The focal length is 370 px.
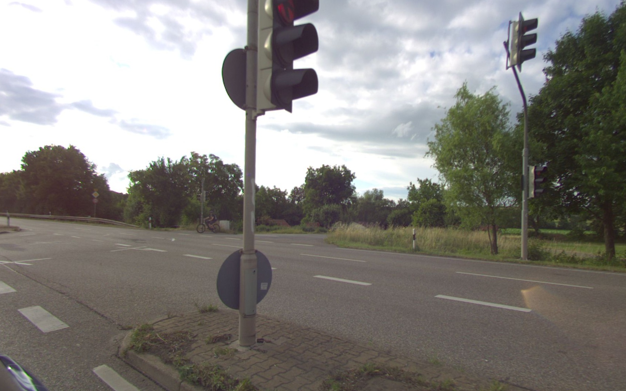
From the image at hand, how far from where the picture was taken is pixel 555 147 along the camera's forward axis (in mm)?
17837

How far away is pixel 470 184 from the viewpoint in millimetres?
17579

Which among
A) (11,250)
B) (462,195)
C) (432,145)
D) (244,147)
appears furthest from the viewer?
(432,145)

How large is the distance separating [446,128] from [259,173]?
17.3m

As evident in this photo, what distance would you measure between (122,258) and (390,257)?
30.2 feet

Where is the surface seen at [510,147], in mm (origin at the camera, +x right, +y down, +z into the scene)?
(9224, -2152, 16851)

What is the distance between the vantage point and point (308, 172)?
237 ft

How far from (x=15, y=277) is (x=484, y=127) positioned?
17.7m

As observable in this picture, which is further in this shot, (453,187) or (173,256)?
(453,187)

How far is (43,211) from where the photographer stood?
212 ft

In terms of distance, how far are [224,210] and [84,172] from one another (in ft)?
89.9

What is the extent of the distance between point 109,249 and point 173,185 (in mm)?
23112

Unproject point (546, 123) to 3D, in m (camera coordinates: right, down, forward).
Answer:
(11.86, -3.57, 18.37)

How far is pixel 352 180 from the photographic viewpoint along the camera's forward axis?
2734 inches

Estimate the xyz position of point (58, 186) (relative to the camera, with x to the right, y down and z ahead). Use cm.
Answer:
(-4185, -142, 6115)

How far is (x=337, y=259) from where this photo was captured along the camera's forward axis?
12.2m

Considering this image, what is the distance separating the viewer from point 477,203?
19.9 metres

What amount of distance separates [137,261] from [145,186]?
94.8ft

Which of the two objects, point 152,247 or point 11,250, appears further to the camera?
point 152,247

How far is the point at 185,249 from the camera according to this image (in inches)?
602

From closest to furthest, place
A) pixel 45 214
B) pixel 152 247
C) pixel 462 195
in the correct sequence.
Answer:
pixel 152 247
pixel 462 195
pixel 45 214

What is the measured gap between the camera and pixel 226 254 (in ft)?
43.7
